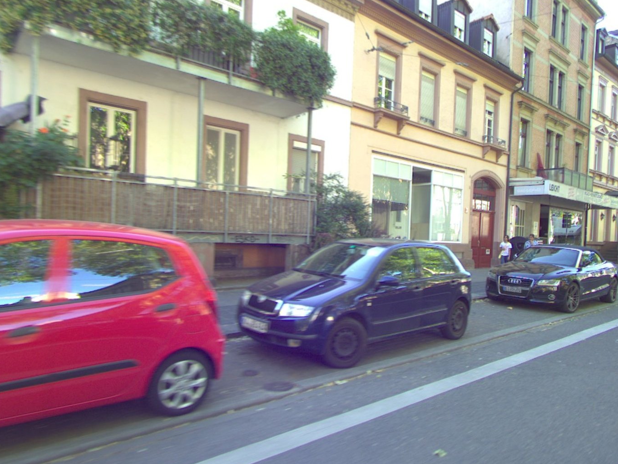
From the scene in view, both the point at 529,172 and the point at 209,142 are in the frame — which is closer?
the point at 209,142

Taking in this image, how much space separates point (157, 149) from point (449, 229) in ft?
39.6

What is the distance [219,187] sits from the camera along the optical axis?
11.3 meters

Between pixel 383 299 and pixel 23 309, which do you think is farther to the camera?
pixel 383 299

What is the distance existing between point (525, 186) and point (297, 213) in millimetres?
13843

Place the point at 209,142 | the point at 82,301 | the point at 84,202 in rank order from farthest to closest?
the point at 209,142 → the point at 84,202 → the point at 82,301

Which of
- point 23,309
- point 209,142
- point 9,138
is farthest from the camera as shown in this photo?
point 209,142

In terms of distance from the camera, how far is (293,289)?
5.32 metres

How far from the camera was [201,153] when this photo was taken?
35.3 feet

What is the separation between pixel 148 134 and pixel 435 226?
11.3m

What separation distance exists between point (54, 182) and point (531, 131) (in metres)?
21.6

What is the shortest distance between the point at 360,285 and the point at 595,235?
97.6 feet

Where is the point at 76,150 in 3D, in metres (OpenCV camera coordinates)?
(-3.84, -1.30, 7.44)

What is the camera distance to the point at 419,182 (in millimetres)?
17425

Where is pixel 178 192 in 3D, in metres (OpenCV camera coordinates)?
(-2.57, -0.74, 8.84)

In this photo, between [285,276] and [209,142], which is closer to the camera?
[285,276]

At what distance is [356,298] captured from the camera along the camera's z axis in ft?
17.5

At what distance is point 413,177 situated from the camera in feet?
58.6

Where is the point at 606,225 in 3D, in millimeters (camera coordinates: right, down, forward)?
(19471, -404, 29787)

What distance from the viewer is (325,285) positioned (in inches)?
211

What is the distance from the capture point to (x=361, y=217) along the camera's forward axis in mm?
12162

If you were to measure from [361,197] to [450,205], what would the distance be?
755 cm

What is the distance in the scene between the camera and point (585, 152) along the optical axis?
88.7 feet
